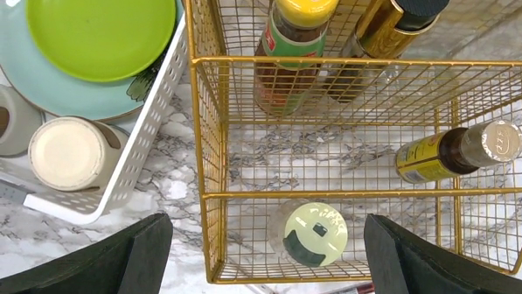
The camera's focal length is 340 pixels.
fingertip plane to the white dish tray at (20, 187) (inches) ... 4.2
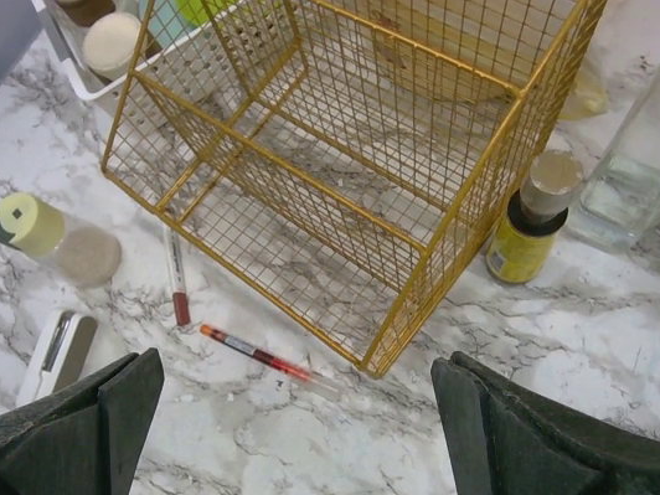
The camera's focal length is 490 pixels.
fingertip plane to the yellow-green lid at (27, 225) (inches) ... 8.7
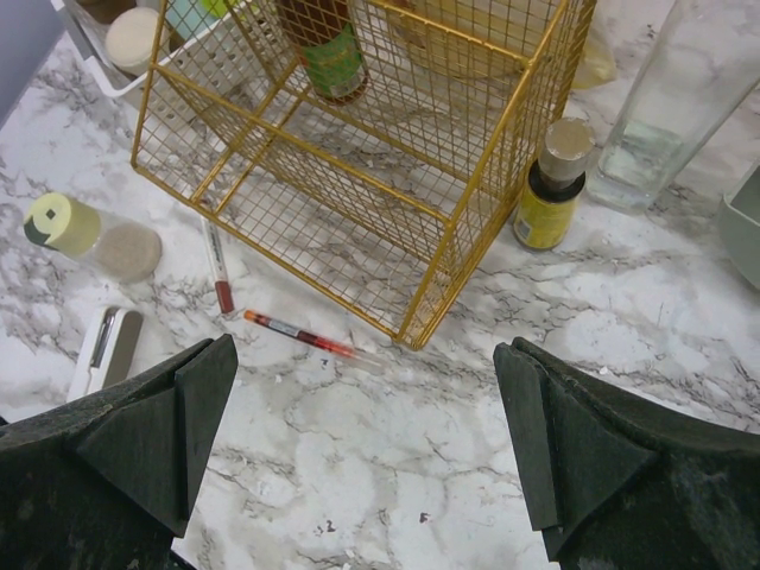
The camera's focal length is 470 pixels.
fingertip plane to the yellow-green lid at (59, 222) (inches) ... 8.2
